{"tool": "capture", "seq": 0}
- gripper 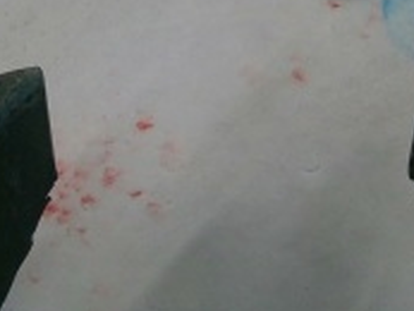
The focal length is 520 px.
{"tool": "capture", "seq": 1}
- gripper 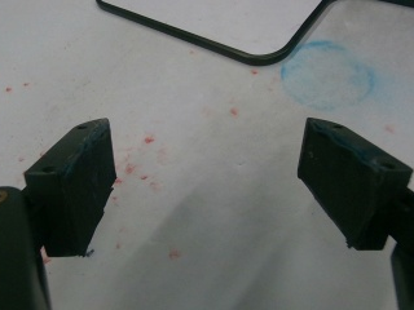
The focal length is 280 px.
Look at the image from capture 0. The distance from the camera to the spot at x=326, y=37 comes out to 6.0 in.
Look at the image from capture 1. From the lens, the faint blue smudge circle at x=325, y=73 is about 5.9 in away.
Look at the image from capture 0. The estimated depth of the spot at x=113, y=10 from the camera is 6.7 in.
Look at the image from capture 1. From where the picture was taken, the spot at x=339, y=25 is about 6.6 in away.
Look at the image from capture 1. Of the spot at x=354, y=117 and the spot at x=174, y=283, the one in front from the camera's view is the spot at x=174, y=283.
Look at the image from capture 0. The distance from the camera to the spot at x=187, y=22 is 6.4 in.
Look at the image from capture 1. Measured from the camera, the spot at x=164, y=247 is 4.6 in away.
